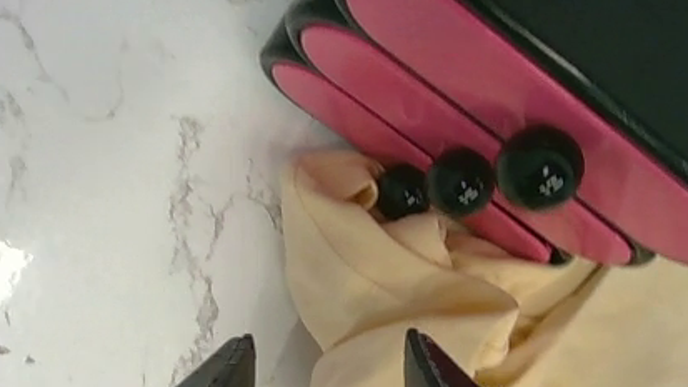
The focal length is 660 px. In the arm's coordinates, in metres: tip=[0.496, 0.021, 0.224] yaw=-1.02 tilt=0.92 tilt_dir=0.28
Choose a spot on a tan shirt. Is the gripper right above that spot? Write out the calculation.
Tan shirt: pixel (458, 334)
Going straight down, the gripper lands at: (202, 301)
Offset right in the picture ~ 0.106 m
Offset up in the picture ~ -0.013 m
Picture right, in the arm's axes = (cos(yaw), sin(yaw)) = (cos(-1.02), sin(-1.02)) = (0.523, -0.852)
Picture up, in the arm's axes = (-sin(yaw), cos(yaw)) = (0.852, 0.523)
Move = offset right * picture right + offset up * picture up = 0.106 * (0.523, -0.852) + (-0.013) * (0.852, 0.523) = (0.044, -0.097) m
Target = tip + move = (0.496, 0.021) + (0.044, -0.097) = (0.540, -0.076) m
Length of the move = sqrt(0.044**2 + (-0.097)**2) = 0.107 m
Lined up (within 0.02 m)? 0.107 >= 0.02, so no
